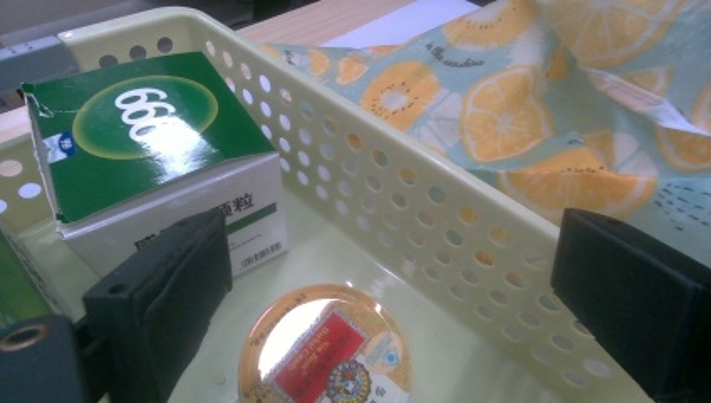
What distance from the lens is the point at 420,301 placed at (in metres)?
0.20

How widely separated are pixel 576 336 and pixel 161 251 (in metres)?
0.15

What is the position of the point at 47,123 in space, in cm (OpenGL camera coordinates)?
(-12.0, 3.0, -14.0)

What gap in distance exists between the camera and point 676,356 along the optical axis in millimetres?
62

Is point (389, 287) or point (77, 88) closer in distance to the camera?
point (77, 88)

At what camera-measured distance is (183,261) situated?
7.1 centimetres

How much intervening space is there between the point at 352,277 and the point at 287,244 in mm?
40

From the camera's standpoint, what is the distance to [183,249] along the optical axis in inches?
2.86

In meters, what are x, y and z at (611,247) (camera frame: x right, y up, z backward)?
(0.053, -0.010, -0.075)

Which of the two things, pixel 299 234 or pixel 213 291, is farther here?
pixel 299 234

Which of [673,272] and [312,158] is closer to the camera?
[673,272]

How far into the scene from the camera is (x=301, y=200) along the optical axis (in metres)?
0.22

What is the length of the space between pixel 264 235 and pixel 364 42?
27.7cm

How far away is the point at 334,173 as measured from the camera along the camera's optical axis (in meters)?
0.19

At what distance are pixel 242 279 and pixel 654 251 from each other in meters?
0.17

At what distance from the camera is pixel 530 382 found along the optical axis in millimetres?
175

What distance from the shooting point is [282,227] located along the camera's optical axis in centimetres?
18.3

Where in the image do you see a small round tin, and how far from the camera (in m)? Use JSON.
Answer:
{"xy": [324, 353], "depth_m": 0.149}
